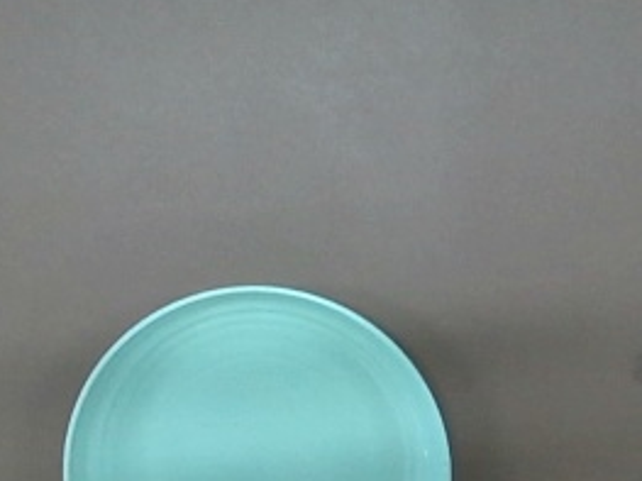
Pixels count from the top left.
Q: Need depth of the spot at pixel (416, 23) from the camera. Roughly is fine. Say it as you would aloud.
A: Four hundred eighty-five millimetres.
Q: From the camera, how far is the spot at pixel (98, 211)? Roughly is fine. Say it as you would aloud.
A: Four hundred ninety millimetres.
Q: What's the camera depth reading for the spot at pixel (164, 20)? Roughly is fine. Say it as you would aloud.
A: Four hundred eighty-five millimetres.
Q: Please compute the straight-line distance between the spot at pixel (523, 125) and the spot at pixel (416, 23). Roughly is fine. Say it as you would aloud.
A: Seventy-five millimetres.
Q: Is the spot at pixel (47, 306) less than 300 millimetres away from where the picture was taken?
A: Nope.
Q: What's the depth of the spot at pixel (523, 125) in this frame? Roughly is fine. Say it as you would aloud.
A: Four hundred eighty-eight millimetres.
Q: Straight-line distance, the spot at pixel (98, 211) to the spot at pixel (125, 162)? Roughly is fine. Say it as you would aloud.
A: Twenty-nine millimetres.
